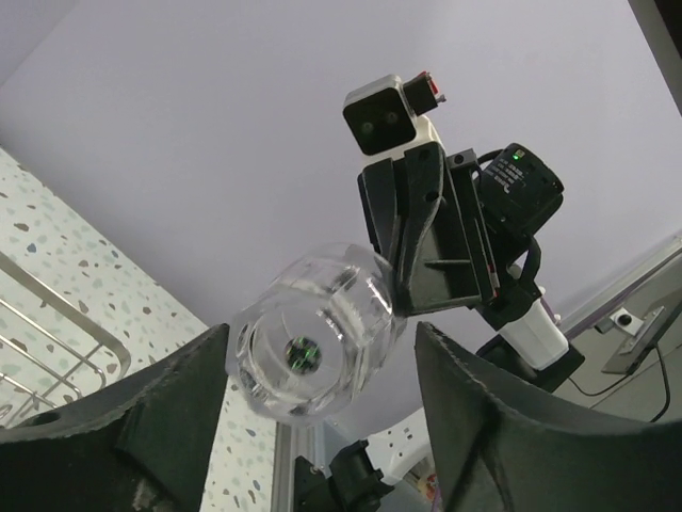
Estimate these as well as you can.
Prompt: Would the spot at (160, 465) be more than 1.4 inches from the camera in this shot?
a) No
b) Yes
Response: b

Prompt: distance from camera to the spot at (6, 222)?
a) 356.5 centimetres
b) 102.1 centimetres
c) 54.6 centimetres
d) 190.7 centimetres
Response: c

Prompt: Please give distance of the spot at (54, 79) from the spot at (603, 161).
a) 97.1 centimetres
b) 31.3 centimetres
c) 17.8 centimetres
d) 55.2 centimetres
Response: a

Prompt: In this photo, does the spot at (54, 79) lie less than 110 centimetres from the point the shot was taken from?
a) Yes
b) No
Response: a

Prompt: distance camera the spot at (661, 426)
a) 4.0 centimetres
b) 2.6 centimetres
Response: a

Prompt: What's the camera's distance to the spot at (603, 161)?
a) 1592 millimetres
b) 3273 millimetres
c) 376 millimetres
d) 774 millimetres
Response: d

